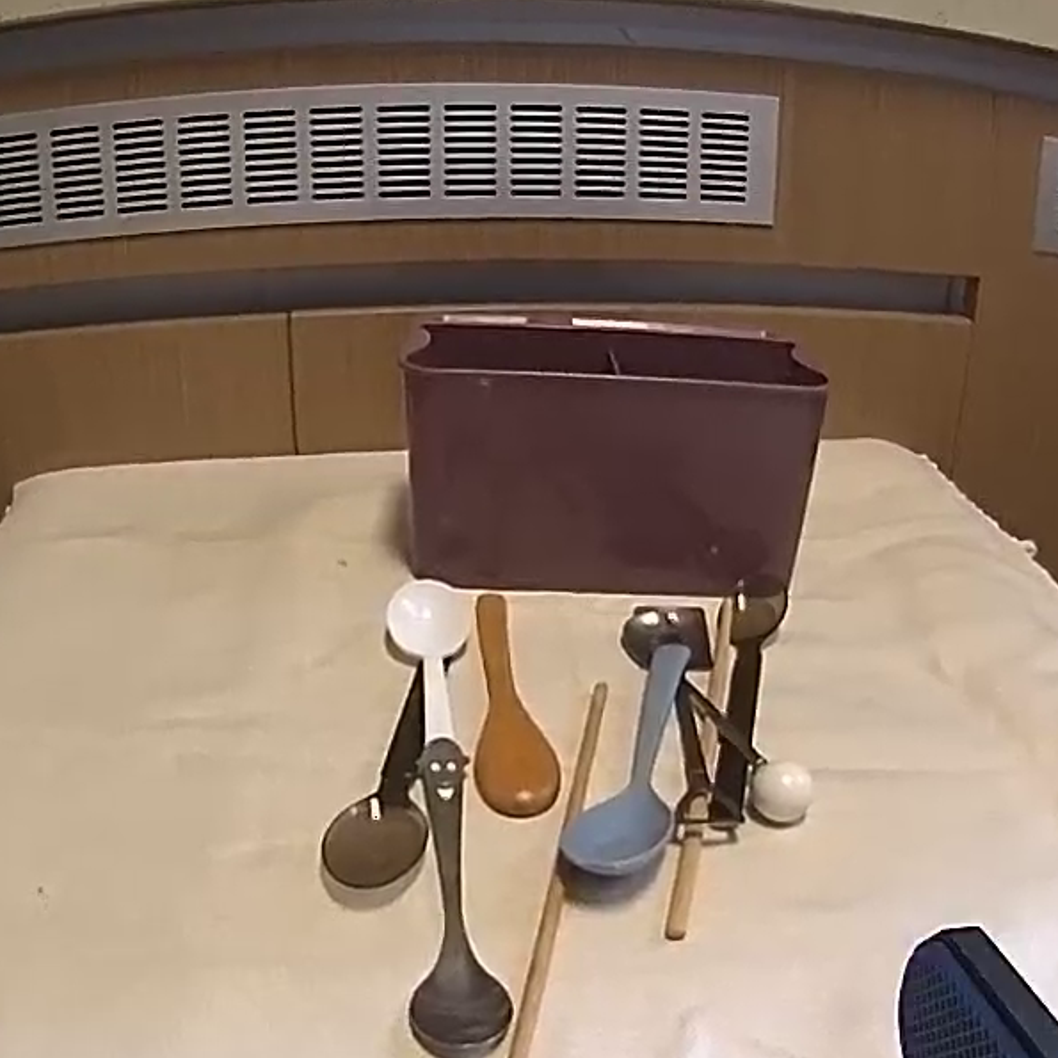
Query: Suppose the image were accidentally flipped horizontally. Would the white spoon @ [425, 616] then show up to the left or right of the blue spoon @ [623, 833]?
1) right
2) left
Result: 1
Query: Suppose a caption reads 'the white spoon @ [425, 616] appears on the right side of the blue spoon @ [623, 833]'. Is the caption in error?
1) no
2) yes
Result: 2
